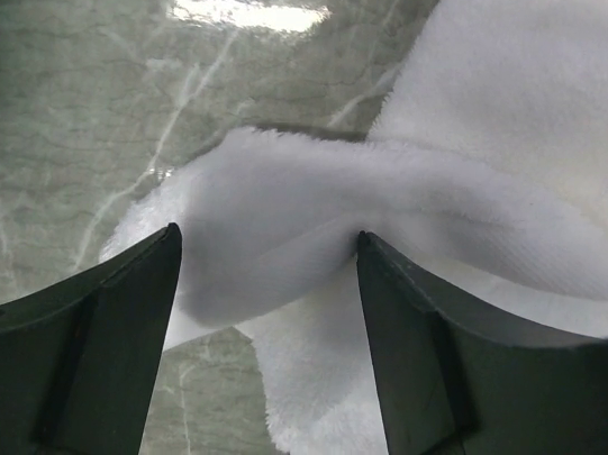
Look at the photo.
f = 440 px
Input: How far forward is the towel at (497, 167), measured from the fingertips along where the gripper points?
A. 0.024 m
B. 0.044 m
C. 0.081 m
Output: A
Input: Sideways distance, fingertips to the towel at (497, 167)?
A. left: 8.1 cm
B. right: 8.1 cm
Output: B
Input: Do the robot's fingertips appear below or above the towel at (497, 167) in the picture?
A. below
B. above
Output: A
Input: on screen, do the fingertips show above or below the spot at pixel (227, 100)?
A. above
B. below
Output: B
